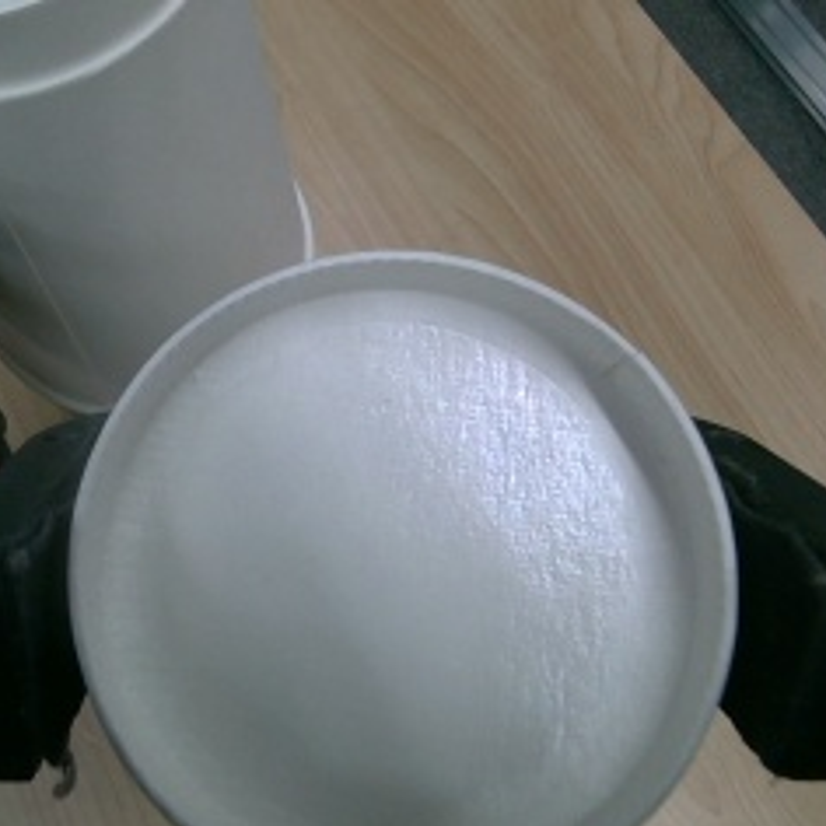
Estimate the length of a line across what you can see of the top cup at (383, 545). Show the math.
Physical span: about 6.5 cm
Endpoints: (75, 545), (733, 545)
Span in pixels = 733 - 75 = 658 px
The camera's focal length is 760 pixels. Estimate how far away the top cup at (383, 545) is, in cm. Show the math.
Distance = focal length * physical span / span in pixels = 760 * 6.5 / 658 = 7.5 cm
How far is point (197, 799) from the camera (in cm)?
7.2
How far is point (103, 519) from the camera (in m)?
0.078
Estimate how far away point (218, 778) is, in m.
0.073
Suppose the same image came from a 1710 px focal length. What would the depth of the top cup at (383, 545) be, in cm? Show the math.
Distance = focal length * physical span / span in pixels = 1710 * 6.5 / 658 = 16.9 cm
